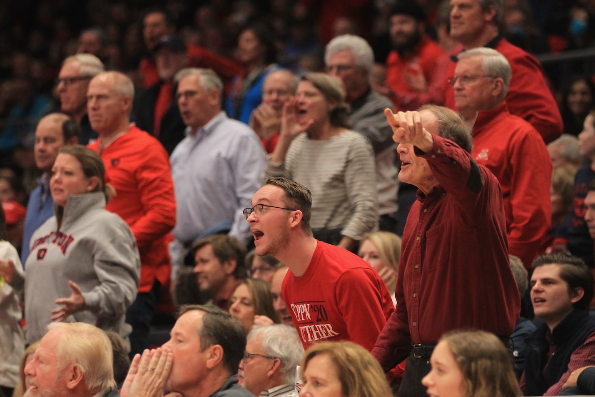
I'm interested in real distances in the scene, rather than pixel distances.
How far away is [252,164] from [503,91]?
135 inches

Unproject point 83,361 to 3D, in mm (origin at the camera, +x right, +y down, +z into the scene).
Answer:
(-939, 712, 8009)

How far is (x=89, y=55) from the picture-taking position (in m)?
13.4

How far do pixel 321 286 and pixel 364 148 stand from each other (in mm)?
3334

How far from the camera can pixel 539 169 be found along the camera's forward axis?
9327 mm

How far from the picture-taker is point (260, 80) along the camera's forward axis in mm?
15173

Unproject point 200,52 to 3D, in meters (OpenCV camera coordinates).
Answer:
(-0.90, -1.35, 16.88)

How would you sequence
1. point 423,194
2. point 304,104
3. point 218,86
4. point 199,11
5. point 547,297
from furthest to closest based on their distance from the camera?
1. point 199,11
2. point 218,86
3. point 304,104
4. point 547,297
5. point 423,194

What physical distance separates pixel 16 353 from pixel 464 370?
17.1 ft

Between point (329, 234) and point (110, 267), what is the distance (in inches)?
60.0

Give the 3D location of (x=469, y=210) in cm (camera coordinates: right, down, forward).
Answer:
(57, 4, 603)

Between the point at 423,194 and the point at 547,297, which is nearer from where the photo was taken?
the point at 423,194

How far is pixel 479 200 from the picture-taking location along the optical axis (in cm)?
601

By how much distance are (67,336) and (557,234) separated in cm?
401

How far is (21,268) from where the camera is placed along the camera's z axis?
10502mm

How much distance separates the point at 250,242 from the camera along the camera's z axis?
12508 millimetres

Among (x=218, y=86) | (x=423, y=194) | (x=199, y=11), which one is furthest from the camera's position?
(x=199, y=11)

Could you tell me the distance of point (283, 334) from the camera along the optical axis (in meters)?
8.90

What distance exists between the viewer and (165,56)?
15.8m

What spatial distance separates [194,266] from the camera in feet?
38.4

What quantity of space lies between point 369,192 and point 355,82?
191cm

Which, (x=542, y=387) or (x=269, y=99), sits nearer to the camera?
(x=542, y=387)

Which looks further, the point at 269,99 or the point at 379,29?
the point at 379,29
